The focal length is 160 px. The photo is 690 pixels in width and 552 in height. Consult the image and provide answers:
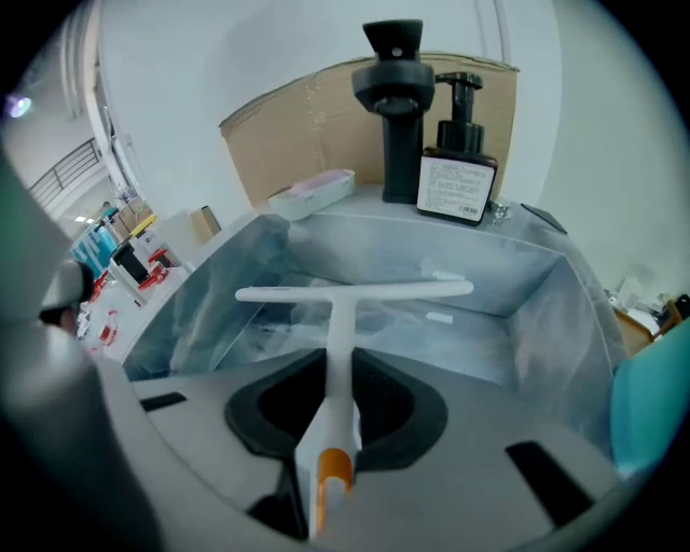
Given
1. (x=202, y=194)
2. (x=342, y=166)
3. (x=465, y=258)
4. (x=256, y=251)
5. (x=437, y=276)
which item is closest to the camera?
(x=465, y=258)

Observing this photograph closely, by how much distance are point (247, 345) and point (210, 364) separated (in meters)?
0.064

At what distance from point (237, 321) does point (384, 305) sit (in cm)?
23.1

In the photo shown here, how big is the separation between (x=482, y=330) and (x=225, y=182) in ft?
2.454

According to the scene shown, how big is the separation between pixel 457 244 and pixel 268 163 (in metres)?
0.407

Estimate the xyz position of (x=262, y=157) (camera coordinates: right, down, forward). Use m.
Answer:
(-0.194, -0.270, 0.314)

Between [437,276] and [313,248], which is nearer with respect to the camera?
[437,276]

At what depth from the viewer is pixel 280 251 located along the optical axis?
0.283m

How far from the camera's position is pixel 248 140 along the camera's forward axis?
0.290 m

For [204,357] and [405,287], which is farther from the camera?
[204,357]

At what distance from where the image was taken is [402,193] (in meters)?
0.178

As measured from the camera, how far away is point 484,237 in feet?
0.436

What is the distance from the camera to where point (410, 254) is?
0.186m

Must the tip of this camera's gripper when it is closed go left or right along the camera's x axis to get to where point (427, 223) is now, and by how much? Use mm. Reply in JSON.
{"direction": "right", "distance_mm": 91}

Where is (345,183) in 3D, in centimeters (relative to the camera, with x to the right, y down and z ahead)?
(0.1, -12.2, 20.8)

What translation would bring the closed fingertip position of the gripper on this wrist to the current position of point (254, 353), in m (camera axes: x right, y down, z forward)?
(-0.126, 0.067, 0.102)

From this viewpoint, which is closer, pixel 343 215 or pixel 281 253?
pixel 343 215

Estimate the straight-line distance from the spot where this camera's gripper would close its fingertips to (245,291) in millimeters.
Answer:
112

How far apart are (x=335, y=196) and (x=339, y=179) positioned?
0.082 feet

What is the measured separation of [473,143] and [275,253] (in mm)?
307

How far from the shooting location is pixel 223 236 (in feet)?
0.665

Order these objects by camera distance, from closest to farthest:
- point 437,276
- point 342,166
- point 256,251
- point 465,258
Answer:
1. point 465,258
2. point 437,276
3. point 256,251
4. point 342,166

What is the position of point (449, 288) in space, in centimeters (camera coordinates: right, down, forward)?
(9.4, 1.5, 13.2)

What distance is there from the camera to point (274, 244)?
267mm

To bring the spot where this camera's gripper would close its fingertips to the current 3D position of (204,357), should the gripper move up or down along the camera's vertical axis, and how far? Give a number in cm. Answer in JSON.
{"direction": "down", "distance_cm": 6.6}

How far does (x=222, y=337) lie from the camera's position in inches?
7.85

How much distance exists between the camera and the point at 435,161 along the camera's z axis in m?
0.114
